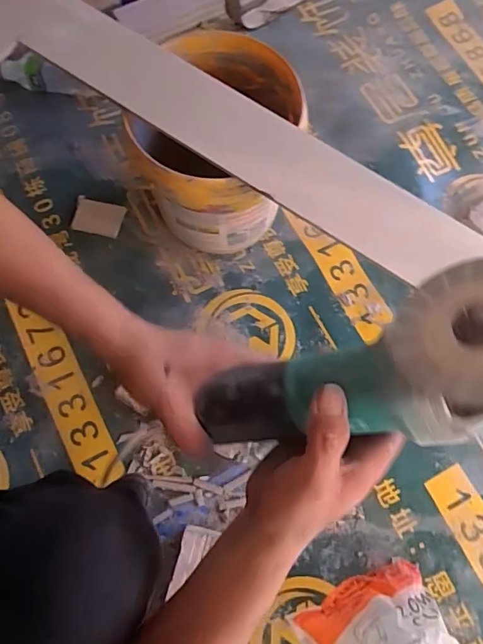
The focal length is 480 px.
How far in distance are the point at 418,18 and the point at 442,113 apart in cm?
23.7

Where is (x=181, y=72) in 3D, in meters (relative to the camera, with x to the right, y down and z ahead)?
(-0.077, -0.318, 0.608)

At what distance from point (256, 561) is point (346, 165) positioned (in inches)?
17.50

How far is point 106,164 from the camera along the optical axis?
86.0cm

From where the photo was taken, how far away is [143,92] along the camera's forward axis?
1.938 feet

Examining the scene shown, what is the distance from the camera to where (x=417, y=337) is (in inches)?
11.07

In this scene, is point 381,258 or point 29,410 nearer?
point 381,258

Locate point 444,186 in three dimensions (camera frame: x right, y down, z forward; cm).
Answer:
(37.0, -24.6, 86.9)

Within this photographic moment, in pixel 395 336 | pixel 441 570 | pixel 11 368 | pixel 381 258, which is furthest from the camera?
pixel 11 368

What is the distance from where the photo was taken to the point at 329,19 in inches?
37.80

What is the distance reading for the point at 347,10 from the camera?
0.957 metres

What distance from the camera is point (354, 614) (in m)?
0.591

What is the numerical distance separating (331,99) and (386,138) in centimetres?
13.0

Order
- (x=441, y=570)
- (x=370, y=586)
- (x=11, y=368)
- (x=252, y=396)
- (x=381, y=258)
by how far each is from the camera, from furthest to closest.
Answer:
1. (x=11, y=368)
2. (x=441, y=570)
3. (x=370, y=586)
4. (x=381, y=258)
5. (x=252, y=396)

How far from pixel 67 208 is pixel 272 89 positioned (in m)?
0.414

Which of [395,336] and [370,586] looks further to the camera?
[370,586]

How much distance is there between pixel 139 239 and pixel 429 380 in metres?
0.654

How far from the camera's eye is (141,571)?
1.097 ft

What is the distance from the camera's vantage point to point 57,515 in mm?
349

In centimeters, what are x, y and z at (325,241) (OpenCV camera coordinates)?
(14.6, -13.9, 82.6)

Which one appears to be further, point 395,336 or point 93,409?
point 93,409

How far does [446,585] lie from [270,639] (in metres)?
0.260

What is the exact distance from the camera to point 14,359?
75.0cm
